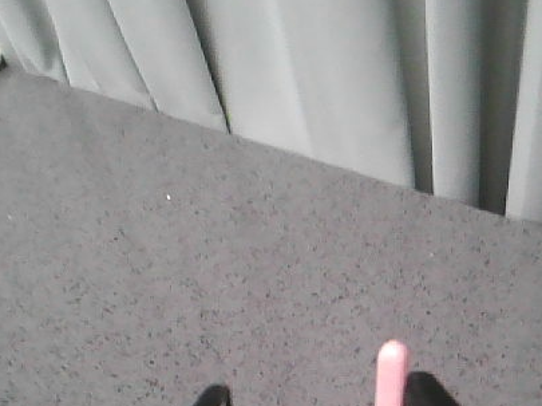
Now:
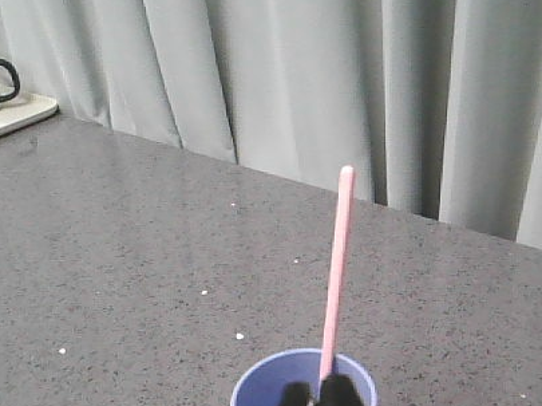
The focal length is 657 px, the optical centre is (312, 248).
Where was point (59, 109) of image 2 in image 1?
[4, 60]
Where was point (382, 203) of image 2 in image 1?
[426, 190]
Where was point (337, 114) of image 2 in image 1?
[360, 76]
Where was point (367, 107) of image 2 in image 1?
[402, 63]
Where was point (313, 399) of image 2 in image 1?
on the gripper
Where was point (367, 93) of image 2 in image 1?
[402, 42]
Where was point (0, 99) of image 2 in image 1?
out of view
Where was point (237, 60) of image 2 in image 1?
out of view
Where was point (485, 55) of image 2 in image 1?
out of view
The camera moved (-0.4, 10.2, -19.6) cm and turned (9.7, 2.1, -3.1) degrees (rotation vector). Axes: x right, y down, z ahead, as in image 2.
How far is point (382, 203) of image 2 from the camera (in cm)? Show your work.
Same point in image 1: (426, 190)
Lens distortion: small
Without the rotation = (426, 190) rotated by (-9.7, -2.1, 3.1) degrees = (401, 307)
Parallax in y = 307 - 203 = 104 px
Pixels from centre = 307 - 248 = 59 px
Depth = (focal length · move down - pixels from centre · move ahead) / parallax = (657 · 10.2 - 59 · (-19.6)) / 104 = (6701.4 - (-1156.4)) / 104 = 7857.8 / 104 = 75.6 cm
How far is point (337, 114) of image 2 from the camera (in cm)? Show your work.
Same point in image 1: (360, 76)
Lens distortion: small
Without the rotation = (360, 76) rotated by (-9.7, -2.1, 3.1) degrees = (341, 193)
Parallax in y = 193 - 114 = 79 px
Pixels from centre = 193 - 248 = -55 px
Depth = (focal length · move down - pixels from centre · move ahead) / parallax = (657 · 10.2 - (-55) · (-19.6)) / 79 = (6701.4 - 1078) / 79 = 5623.4 / 79 = 71.2 cm
